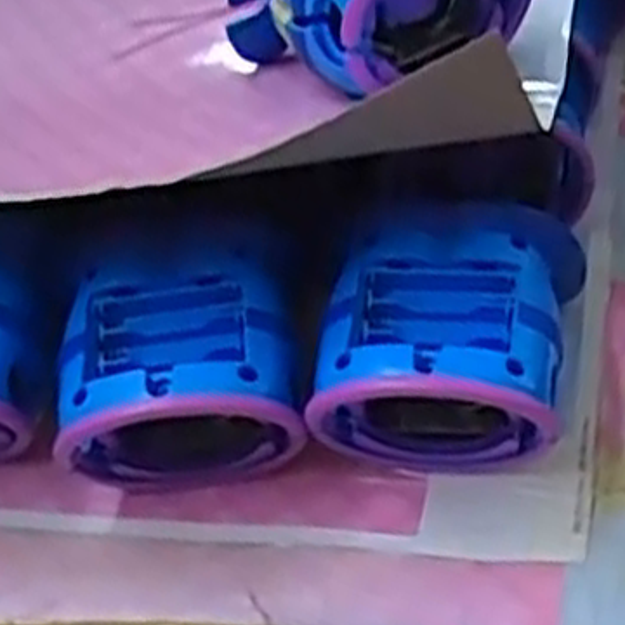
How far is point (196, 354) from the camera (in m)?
0.39
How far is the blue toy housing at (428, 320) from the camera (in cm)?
42.7
